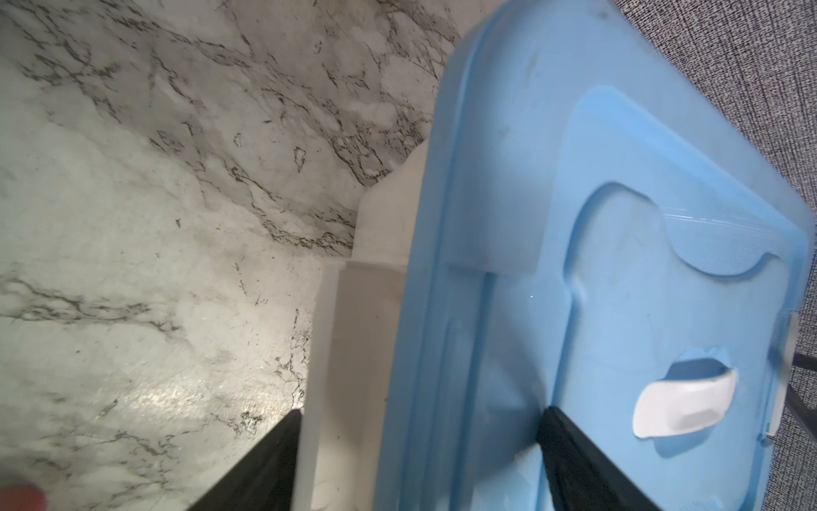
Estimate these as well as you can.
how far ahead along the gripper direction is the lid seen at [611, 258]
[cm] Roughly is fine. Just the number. 2
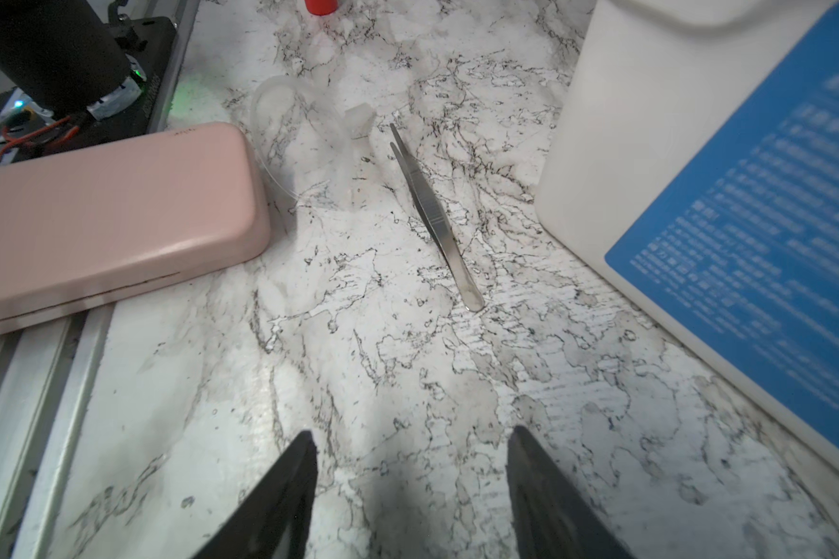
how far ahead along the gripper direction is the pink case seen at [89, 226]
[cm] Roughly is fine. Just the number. 8
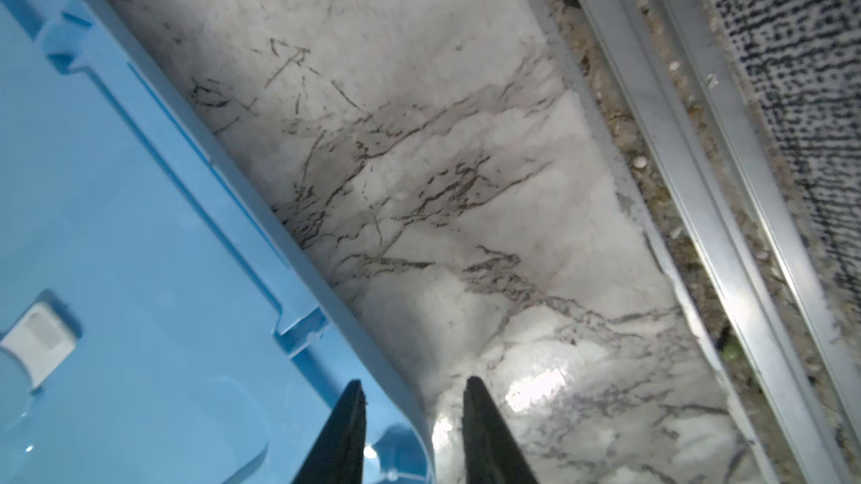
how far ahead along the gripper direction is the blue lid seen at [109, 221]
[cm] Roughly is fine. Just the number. 3
